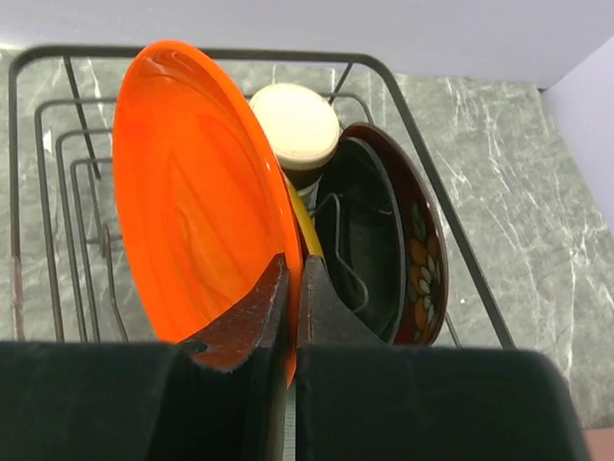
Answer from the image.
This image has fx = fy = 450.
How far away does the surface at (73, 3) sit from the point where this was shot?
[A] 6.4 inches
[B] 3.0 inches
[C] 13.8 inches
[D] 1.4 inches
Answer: C
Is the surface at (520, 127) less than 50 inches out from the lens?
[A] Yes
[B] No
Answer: A
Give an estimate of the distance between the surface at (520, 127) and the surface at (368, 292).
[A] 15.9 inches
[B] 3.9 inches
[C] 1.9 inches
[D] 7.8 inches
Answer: A
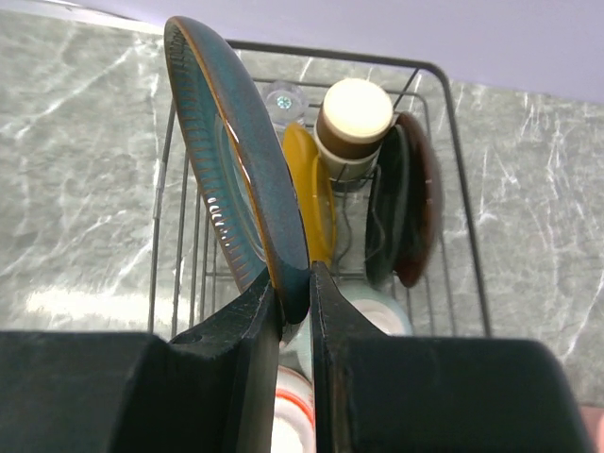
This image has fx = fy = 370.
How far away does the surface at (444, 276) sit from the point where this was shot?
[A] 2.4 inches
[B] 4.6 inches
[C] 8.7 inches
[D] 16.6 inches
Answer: D
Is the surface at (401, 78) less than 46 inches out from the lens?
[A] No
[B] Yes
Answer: B
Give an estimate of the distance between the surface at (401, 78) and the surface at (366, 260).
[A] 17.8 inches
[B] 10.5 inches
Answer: B
